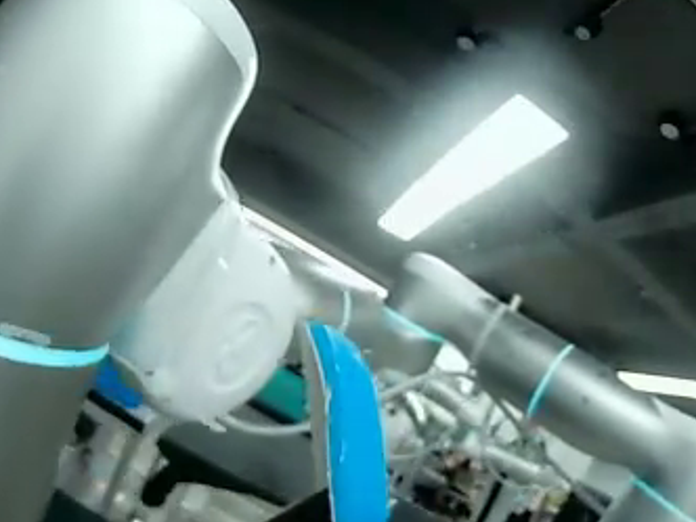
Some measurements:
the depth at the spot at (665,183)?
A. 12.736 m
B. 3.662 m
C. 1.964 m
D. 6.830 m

C

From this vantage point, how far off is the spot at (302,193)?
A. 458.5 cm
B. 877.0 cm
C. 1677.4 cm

A

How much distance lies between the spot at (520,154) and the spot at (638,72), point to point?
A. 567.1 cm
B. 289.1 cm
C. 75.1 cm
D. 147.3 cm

C

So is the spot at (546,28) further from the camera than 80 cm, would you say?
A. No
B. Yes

B

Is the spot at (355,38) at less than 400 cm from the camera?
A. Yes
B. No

A

